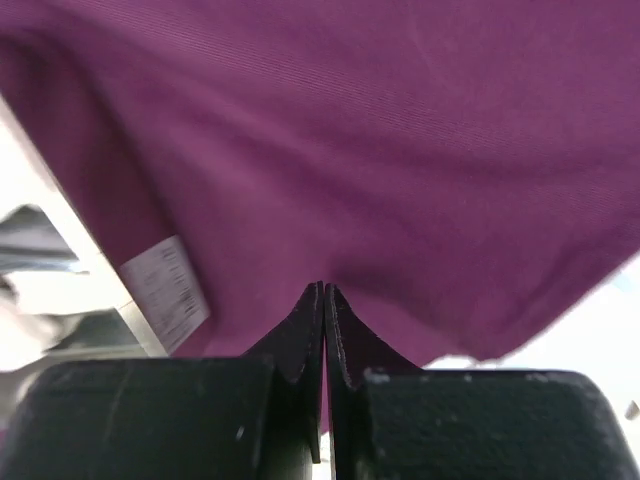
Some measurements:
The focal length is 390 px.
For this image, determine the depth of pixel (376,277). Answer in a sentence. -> It's about 14.9 cm away.
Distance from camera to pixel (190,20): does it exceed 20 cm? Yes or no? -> No.
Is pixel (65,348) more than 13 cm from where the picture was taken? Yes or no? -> Yes.
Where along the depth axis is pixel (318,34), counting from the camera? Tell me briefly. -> 10.9 cm from the camera.
